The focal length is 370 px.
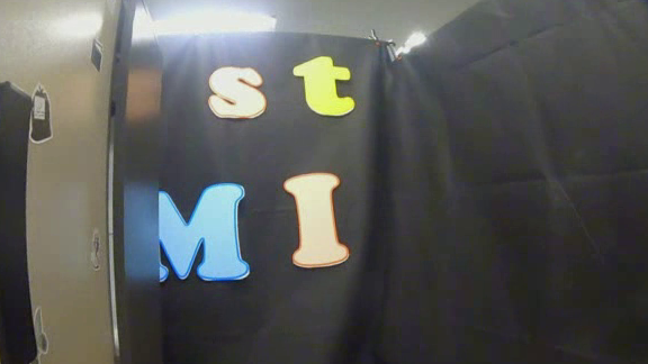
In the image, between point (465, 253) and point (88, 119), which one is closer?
point (88, 119)

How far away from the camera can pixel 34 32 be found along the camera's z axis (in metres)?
0.175

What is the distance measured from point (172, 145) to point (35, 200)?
2.908 feet

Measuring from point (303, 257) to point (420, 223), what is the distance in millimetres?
348

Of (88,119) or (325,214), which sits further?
(325,214)

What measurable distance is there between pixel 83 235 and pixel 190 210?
69.7 cm

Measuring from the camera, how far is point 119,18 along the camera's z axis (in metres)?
0.423

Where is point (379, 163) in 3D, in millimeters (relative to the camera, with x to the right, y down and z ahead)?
(178, -70, 1143)

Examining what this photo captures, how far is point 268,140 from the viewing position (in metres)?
1.096

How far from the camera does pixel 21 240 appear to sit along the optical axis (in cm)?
11.2

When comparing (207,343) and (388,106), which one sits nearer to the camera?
(207,343)

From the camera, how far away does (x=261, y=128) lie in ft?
3.632

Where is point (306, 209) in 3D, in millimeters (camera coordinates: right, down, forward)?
(-50, 89, 1041)

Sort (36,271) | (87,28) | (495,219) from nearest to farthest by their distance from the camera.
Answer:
(36,271) → (87,28) → (495,219)

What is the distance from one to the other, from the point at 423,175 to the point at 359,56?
1.934 ft

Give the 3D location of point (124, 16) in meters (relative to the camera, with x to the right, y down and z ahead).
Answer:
(-0.257, -0.297, 0.427)

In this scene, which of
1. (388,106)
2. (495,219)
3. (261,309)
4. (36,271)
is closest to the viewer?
(36,271)

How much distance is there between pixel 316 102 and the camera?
1.182 metres

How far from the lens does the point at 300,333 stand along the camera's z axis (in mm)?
924

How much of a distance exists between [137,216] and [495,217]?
2.373 feet

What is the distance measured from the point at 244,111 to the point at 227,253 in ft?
1.667

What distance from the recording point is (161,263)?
897 millimetres

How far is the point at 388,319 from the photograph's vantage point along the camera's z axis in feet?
3.152
